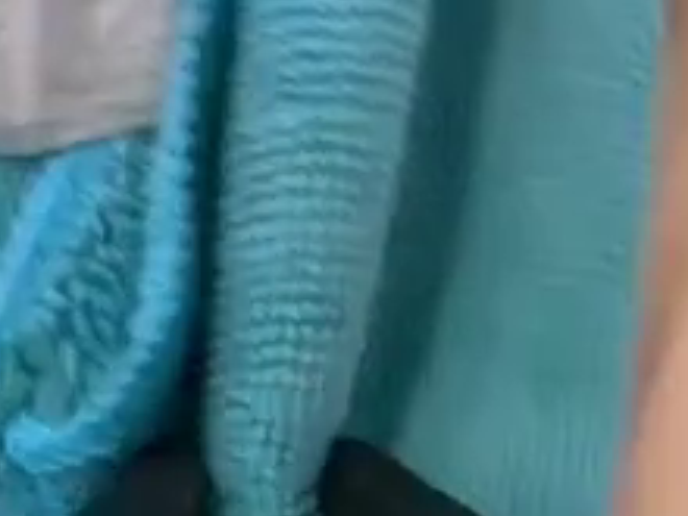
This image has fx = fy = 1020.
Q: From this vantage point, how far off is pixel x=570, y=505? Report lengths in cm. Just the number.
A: 12.3
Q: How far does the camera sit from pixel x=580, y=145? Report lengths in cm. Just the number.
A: 12.5
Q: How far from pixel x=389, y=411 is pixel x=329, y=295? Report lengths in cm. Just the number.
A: 2.6
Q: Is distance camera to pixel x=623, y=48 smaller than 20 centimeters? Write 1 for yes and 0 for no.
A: 1
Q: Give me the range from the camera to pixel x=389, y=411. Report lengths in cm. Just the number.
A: 11.9
